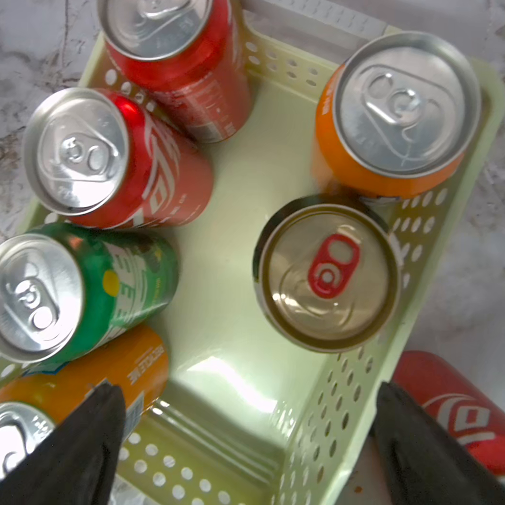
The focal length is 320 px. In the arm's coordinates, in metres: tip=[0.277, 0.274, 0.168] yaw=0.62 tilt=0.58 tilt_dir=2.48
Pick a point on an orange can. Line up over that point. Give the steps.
Orange can: pixel (398, 106)
Where the gripper would land: (287, 307)
Gap right in the image ≈ 0.052 m
Gap up in the image ≈ 0.093 m
Image right, in the arm's axes = (cos(yaw), sin(yaw)) = (cos(0.62), sin(0.62)) = (0.814, 0.581)
Image up, in the arm's axes = (-sin(yaw), cos(yaw)) = (-0.581, 0.814)
Move = gap right × image right + gap up × image up = 0.052 × (0.814, 0.581) + 0.093 × (-0.581, 0.814) = (-0.012, 0.106) m
Target = tip + move = (0.277, 0.274) + (-0.012, 0.106) = (0.265, 0.380) m
Distance to move = √((-0.012)² + 0.106²) = 0.107 m
Lined up before the move (within 0.02 m)? 0.107 ≥ 0.02, so no
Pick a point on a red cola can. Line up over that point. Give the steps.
Red cola can: pixel (168, 24)
Where the gripper would land: (287, 307)
Gap right in the image ≈ -0.045 m
Gap up in the image ≈ 0.134 m
Image right, in the arm's axes = (cos(yaw), sin(yaw)) = (cos(0.62), sin(0.62)) = (0.814, 0.581)
Image up, in the arm's axes = (-sin(yaw), cos(yaw)) = (-0.581, 0.814)
Move = gap right × image right + gap up × image up = -0.045 × (0.814, 0.581) + 0.134 × (-0.581, 0.814) = (-0.114, 0.083) m
Target = tip + move = (0.277, 0.274) + (-0.114, 0.083) = (0.163, 0.357) m
Distance to move = √((-0.114)² + 0.083²) = 0.141 m
Lined up before the move (within 0.02 m)? 0.141 ≥ 0.02, so no
